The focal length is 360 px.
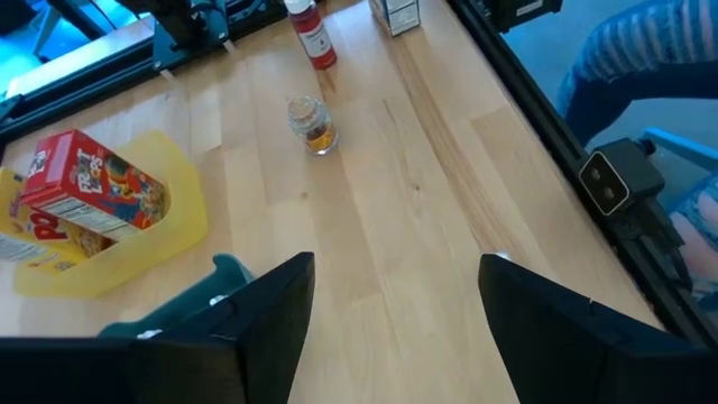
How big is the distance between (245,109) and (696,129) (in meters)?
1.337

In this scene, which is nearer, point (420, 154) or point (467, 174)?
point (467, 174)

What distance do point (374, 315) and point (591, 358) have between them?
269 millimetres

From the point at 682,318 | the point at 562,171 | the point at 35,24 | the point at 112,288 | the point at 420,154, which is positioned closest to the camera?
the point at 682,318

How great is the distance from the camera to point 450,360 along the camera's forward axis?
0.946 ft

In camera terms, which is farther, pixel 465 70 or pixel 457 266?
pixel 465 70

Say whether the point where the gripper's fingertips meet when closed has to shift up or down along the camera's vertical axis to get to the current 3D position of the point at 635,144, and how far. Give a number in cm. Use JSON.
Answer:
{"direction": "up", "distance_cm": 6.5}

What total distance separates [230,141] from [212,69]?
0.153 metres

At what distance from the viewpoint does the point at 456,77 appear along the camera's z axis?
40.9 cm

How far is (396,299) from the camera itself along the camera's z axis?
0.320 meters

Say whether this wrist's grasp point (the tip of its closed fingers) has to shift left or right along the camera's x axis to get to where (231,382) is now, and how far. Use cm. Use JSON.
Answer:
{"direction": "left", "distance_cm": 3.0}

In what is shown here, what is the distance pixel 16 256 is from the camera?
34.6cm

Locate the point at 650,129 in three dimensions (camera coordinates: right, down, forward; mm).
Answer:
(879, -232, 1097)

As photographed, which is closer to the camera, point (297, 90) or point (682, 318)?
point (682, 318)

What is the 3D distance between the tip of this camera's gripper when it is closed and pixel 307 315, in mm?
29

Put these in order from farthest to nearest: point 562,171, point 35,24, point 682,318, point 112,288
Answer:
point 35,24
point 112,288
point 562,171
point 682,318

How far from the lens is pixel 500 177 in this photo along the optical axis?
34.4 centimetres

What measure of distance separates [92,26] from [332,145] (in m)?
2.185

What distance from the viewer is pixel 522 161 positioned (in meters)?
0.346

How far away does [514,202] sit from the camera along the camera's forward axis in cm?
33.0

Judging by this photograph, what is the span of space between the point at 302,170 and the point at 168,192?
7.01 inches

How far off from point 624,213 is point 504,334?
0.255m

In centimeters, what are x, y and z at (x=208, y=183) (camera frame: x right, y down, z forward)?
(-18.6, -2.7, 43.7)

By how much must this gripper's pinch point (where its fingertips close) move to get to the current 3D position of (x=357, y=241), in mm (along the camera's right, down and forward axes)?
(-15, 16, 244)

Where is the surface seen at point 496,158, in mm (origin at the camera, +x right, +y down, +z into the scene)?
(131, -46, 353)

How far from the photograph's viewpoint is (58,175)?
318mm

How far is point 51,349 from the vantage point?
0.115ft
